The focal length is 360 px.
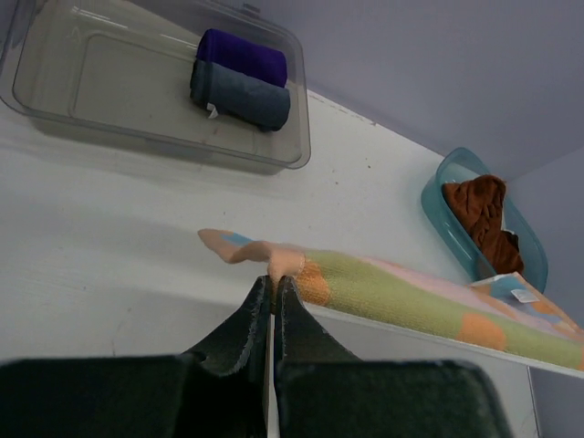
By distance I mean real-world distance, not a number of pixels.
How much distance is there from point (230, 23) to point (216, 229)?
1.251ft

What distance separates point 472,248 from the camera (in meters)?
0.739

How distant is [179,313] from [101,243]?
0.142 m

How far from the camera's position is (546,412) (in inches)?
30.63

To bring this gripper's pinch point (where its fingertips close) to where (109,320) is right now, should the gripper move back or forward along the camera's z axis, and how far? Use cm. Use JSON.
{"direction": "forward", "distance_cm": 30.4}

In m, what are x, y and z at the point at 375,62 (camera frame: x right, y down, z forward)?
(0.156, -0.321, 0.712)

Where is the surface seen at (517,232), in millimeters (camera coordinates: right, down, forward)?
(545, 25, 874)

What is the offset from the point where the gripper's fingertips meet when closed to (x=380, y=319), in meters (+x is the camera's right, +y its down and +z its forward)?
(0.047, 0.022, 0.021)

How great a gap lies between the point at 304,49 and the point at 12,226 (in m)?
0.570

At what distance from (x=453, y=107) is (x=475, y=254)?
0.333 meters

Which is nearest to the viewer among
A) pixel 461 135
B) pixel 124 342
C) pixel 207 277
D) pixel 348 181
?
pixel 124 342

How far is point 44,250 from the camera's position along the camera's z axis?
446mm

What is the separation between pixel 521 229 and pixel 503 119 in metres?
0.273

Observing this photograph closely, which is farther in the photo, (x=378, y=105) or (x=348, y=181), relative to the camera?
(x=378, y=105)

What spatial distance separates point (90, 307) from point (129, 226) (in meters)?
0.118

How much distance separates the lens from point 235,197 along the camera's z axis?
0.598 meters

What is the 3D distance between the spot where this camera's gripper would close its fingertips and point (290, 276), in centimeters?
0.6

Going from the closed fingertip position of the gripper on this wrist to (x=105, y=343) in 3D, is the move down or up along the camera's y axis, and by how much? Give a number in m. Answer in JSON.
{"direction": "down", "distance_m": 0.128}

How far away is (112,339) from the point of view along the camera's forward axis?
1.466ft

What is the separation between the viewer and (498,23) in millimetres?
615

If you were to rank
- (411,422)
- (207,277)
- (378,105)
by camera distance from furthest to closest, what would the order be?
(378,105), (207,277), (411,422)

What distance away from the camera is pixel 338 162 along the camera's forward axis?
2.422 feet

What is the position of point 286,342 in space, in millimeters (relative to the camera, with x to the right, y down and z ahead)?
(-3, 28, 82)

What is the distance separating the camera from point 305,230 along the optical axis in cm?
64.0

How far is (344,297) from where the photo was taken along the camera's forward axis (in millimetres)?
163

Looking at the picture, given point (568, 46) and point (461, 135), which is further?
point (461, 135)

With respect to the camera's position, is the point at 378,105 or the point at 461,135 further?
the point at 461,135
